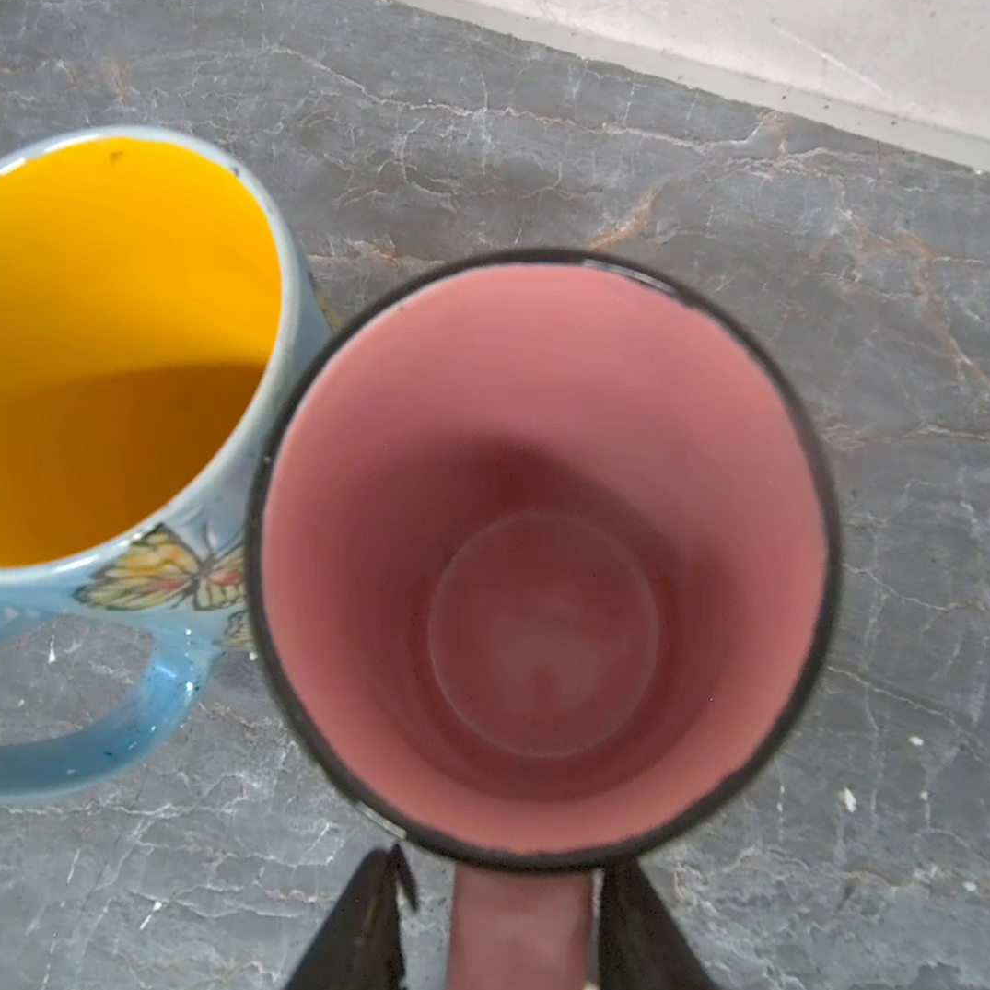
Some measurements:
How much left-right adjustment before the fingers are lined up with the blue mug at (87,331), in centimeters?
9.5 centimeters to the left
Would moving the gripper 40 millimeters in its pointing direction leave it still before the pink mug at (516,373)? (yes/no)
yes
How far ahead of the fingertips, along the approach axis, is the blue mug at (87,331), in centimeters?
8.9 centimeters
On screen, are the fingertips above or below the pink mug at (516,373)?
below
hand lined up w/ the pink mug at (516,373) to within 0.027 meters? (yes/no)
no
